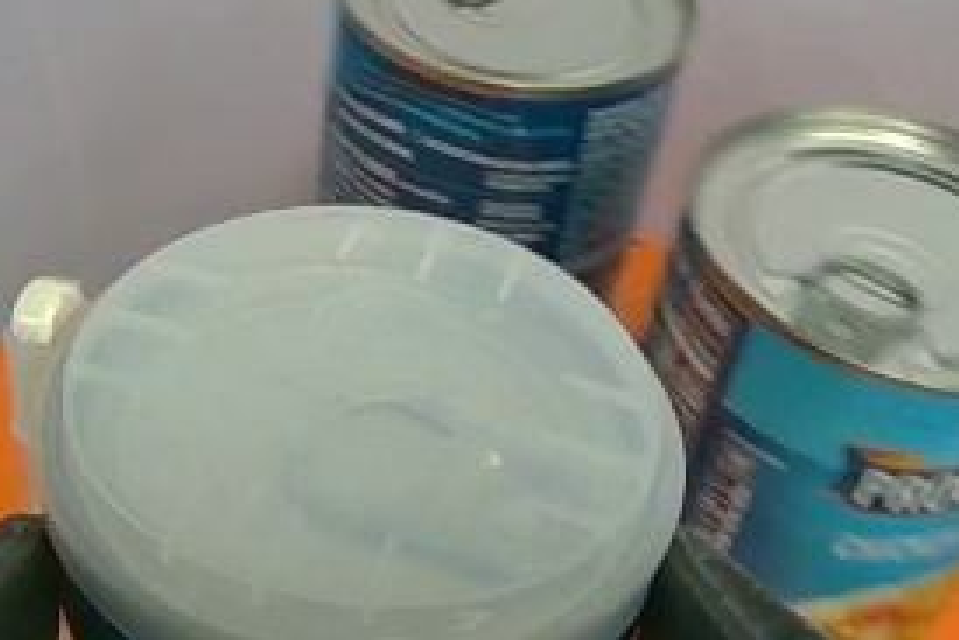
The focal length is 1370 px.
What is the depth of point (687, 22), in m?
0.310
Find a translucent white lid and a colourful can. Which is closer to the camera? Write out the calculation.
Translucent white lid: pixel (358, 459), depth ~ 13.2 cm
Colourful can: pixel (516, 33), depth ~ 30.7 cm
Compare the depths: 13.2 < 30.7
Closer: translucent white lid
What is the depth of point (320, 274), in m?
0.151
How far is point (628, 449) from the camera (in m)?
0.136
